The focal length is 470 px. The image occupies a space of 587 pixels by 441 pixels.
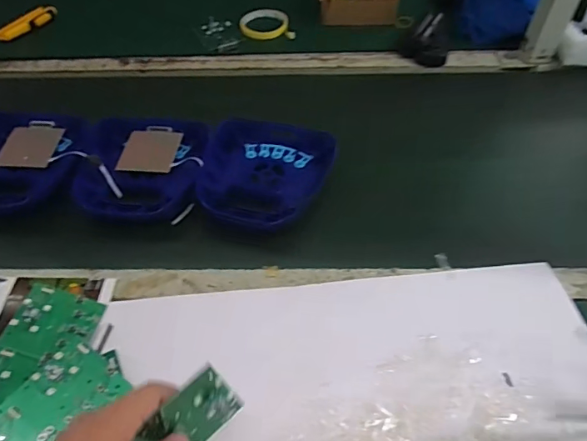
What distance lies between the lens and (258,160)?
0.649 metres

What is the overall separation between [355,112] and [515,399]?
531 millimetres

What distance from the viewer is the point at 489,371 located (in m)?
0.461

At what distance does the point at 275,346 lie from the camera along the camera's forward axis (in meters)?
0.484

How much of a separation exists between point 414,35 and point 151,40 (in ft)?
2.820

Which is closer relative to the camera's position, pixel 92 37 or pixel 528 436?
pixel 528 436

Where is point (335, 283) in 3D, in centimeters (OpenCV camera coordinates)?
(4.6, 7.0, 52.4)

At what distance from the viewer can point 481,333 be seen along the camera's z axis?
0.486 metres

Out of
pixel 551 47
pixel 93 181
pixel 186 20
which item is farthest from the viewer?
pixel 186 20

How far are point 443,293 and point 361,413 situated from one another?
0.517 ft

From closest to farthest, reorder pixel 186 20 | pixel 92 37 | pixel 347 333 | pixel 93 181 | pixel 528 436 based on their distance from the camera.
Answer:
1. pixel 528 436
2. pixel 347 333
3. pixel 93 181
4. pixel 92 37
5. pixel 186 20

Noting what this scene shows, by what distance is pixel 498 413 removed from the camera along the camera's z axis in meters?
0.432

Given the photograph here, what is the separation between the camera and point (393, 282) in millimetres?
522

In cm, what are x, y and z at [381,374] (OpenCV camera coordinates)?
(8.4, 14.8, 45.9)

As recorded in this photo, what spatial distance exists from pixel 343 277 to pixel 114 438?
30.0 centimetres

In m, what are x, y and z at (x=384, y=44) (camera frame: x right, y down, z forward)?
(0.164, -0.320, 0.879)

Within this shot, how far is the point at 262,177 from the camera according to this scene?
0.616 metres

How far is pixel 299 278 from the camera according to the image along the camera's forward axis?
1.741 ft

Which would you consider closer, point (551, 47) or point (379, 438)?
point (379, 438)

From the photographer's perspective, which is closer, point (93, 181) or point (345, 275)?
point (345, 275)

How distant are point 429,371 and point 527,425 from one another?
9.0cm

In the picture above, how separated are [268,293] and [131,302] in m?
0.150

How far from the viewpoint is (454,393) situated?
0.447 metres
